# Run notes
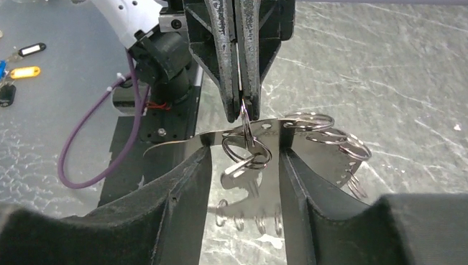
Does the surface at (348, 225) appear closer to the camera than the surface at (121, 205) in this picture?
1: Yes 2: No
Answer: 1
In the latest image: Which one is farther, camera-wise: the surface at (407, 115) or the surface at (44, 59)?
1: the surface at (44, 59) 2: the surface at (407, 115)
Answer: 1
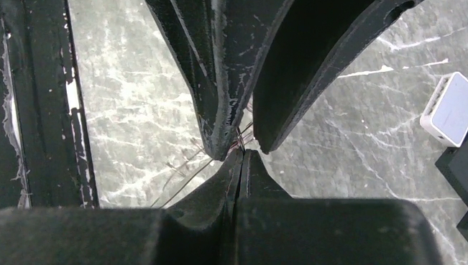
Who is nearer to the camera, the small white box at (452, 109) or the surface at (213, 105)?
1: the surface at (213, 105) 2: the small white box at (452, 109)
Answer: 1
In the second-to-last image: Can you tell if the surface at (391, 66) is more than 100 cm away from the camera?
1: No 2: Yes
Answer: 1
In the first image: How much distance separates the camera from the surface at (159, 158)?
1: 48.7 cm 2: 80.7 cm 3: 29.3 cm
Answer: 1
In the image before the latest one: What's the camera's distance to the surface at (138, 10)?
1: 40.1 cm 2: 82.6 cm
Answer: 1
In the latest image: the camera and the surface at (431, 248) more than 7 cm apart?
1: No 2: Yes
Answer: 1
